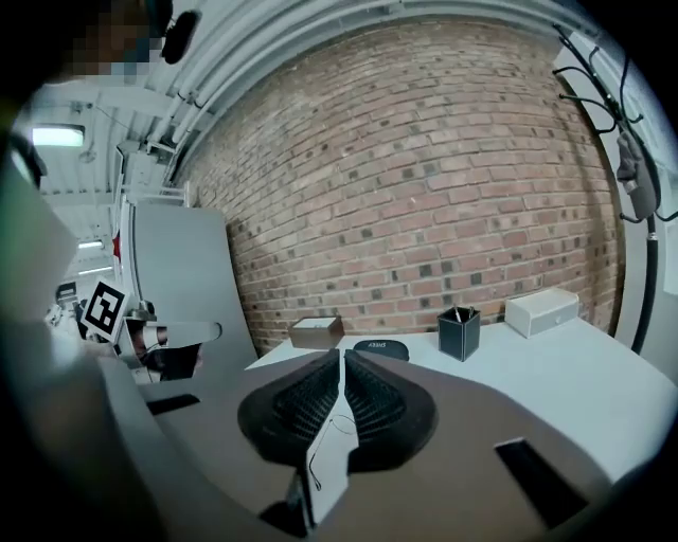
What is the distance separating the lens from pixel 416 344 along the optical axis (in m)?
0.487

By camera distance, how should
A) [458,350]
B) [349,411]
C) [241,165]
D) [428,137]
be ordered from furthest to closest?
[241,165], [428,137], [458,350], [349,411]

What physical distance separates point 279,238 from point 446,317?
756 millimetres

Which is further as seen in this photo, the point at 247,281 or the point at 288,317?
the point at 247,281

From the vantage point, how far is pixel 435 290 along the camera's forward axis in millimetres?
525

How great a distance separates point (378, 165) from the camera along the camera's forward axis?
530mm

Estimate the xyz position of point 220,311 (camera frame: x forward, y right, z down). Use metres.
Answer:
(0.697, -0.630, 0.208)

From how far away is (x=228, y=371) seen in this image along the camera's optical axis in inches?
25.35

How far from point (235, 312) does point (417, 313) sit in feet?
2.981

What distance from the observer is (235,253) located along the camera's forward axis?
0.885 m

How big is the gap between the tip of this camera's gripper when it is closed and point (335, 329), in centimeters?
53.1

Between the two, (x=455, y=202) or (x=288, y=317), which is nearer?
(x=455, y=202)

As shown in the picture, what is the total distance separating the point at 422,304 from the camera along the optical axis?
0.549 meters

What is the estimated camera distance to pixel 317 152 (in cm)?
60.5

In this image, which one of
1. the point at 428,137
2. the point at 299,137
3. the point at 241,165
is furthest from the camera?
the point at 241,165

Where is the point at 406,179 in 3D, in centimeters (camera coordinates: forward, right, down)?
(50.6, 22.9, -33.3)

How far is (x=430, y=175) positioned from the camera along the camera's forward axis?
472mm

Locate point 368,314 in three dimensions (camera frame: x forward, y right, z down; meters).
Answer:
(0.631, 0.104, 0.176)

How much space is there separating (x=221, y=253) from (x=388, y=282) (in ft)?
2.842

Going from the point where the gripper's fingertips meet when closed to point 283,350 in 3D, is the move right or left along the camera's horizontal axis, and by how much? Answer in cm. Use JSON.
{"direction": "left", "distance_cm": 24.7}

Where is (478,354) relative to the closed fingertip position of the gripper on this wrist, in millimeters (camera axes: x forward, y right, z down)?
(229, 386, 177)

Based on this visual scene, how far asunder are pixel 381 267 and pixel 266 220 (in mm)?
617

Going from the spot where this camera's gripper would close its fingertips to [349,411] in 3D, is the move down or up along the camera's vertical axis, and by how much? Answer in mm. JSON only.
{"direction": "down", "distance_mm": 257}

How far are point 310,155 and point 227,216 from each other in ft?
2.246

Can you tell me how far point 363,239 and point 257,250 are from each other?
22.85 inches

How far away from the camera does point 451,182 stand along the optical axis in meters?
0.451

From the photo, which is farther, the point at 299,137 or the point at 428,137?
the point at 299,137
